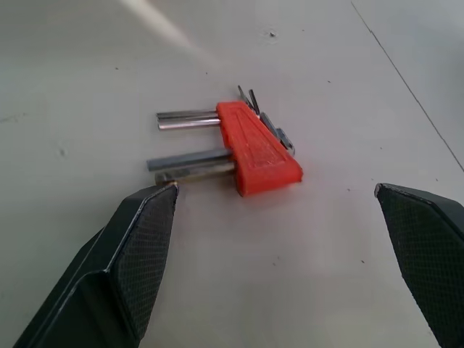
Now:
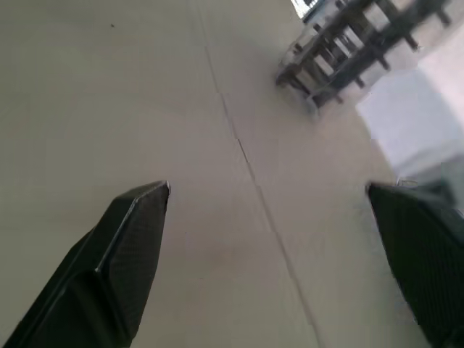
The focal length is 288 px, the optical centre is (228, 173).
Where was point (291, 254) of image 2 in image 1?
out of view
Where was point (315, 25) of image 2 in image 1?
out of view
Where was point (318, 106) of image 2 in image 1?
out of view
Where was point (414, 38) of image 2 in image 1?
out of view
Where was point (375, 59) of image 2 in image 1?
out of view
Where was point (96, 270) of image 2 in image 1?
on the gripper
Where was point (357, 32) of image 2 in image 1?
out of view
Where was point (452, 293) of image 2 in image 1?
on the gripper
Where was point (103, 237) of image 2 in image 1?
on the gripper
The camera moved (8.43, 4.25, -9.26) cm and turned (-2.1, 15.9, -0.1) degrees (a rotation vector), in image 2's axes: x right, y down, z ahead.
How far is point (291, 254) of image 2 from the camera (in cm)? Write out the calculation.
Match in image 1: out of view, so can't triangulate
Depth ≈ 25.6 cm
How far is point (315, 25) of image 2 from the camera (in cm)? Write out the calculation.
Match in image 1: out of view, so can't triangulate
Depth ≈ 41.2 cm
